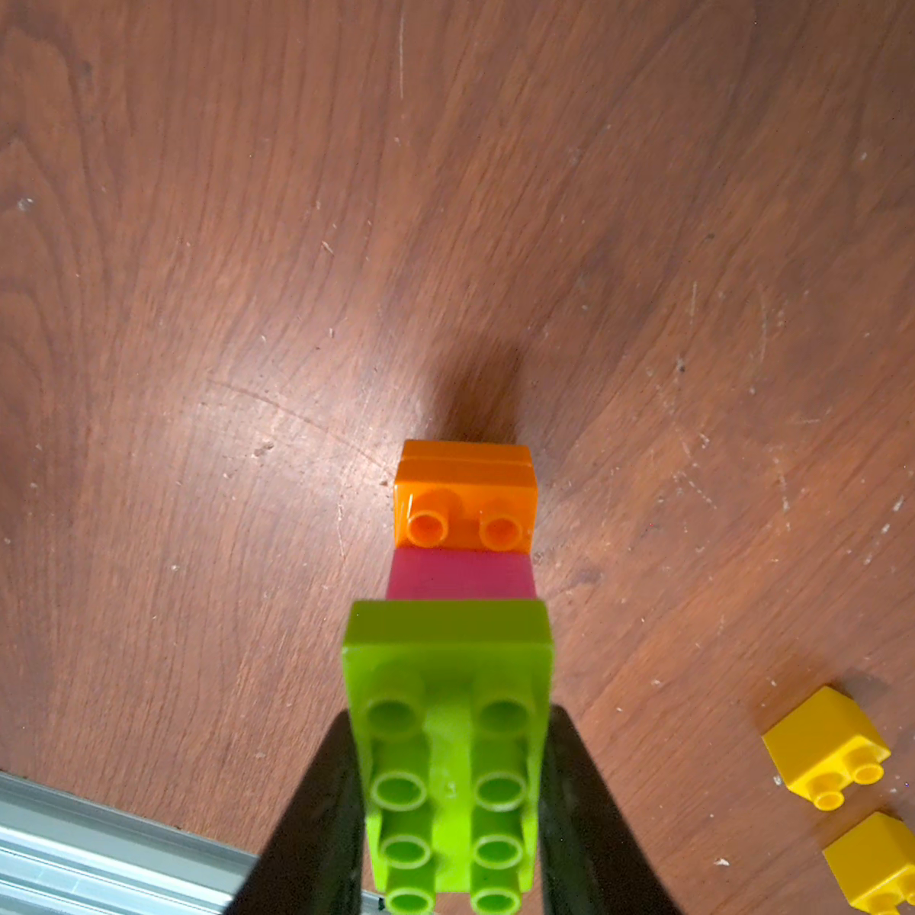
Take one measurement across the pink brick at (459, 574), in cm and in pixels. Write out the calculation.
True span ≈ 3.0 cm
Opposite edges: (390, 574), (532, 574)
Span in the image = 532 − 390 = 142 px
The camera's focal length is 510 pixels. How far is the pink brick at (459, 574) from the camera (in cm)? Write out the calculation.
Depth = focal length × true span ÷ span in the image = 510 × 3.0 ÷ 142 = 10.8 cm
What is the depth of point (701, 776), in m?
0.208
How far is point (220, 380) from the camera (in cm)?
14.8
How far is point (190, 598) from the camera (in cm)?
18.2
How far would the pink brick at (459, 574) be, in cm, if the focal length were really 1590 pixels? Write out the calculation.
Depth = focal length × true span ÷ span in the image = 1590 × 3.0 ÷ 142 = 33.6 cm
